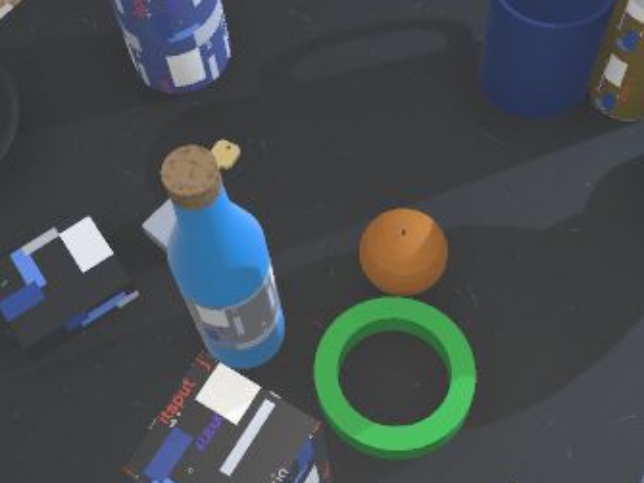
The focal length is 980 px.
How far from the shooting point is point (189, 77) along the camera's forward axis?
2.566 feet

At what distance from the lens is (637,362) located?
68.8cm

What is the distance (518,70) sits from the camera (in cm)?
72.8

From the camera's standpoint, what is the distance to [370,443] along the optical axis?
64.7 centimetres

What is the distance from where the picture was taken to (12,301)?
0.700 metres

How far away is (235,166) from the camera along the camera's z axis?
77.2cm

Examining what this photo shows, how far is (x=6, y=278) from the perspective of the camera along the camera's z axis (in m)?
0.708

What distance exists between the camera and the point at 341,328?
0.683 metres
